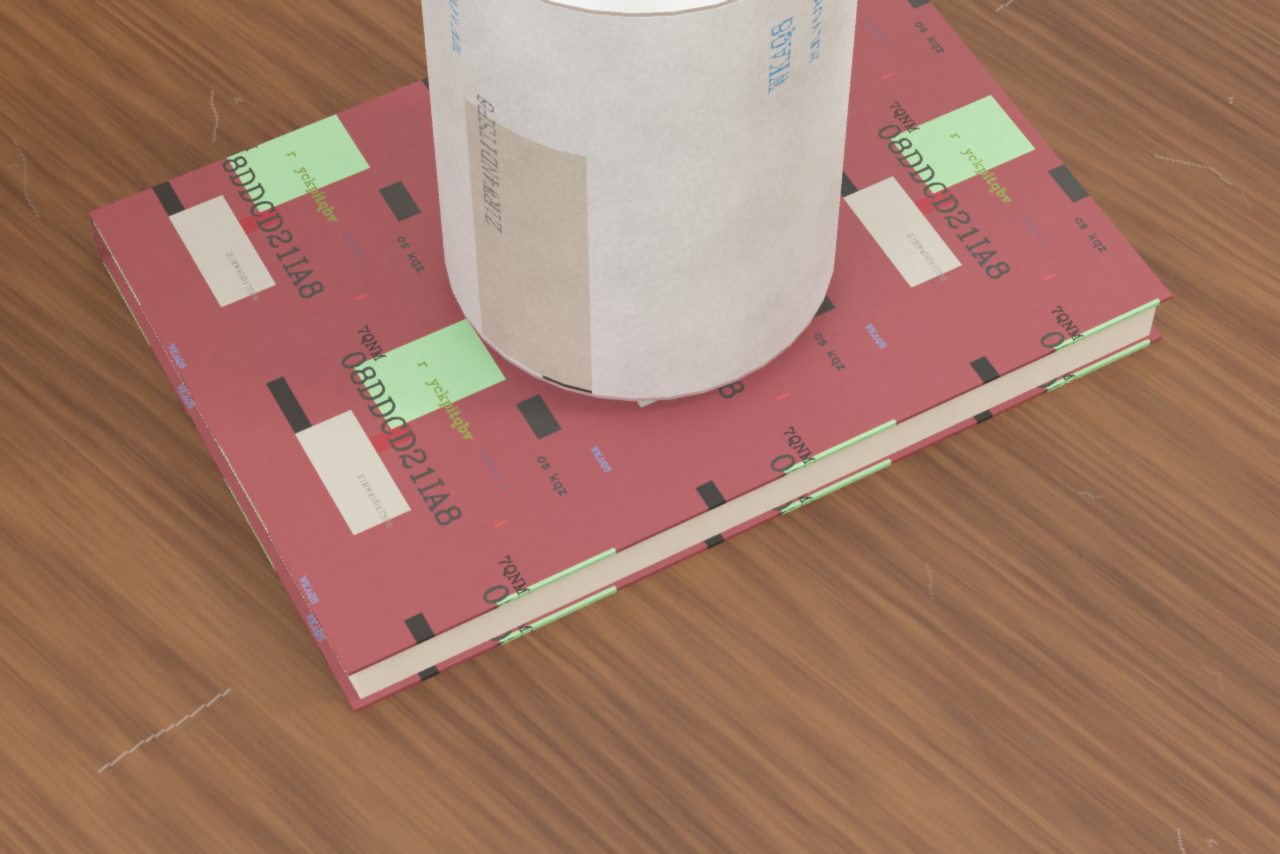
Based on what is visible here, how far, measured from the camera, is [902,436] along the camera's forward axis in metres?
0.54

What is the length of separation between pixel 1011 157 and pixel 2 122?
20.4 cm

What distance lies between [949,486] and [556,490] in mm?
75

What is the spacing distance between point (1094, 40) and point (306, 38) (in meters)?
0.16

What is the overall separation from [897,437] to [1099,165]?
8.4 cm

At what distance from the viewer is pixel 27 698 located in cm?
50.9

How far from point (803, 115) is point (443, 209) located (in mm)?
78

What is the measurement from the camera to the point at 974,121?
56.8cm

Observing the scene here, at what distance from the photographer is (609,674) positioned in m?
0.51

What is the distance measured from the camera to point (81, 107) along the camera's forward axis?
58.9 cm

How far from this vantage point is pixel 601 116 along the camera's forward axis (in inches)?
18.14

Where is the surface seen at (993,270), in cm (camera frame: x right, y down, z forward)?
(6.7, -3.0, 54.6)

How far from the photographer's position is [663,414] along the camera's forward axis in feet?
1.73

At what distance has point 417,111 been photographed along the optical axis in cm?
57.0

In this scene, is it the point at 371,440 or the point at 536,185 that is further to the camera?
the point at 371,440

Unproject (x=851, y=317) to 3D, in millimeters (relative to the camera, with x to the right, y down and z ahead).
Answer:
(40, -21, 540)

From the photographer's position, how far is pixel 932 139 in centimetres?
56.5

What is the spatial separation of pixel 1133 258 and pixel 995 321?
0.103 feet

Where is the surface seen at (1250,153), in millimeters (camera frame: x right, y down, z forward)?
(123, -55, 581)

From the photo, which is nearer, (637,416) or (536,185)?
(536,185)

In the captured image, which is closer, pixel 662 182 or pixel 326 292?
pixel 662 182
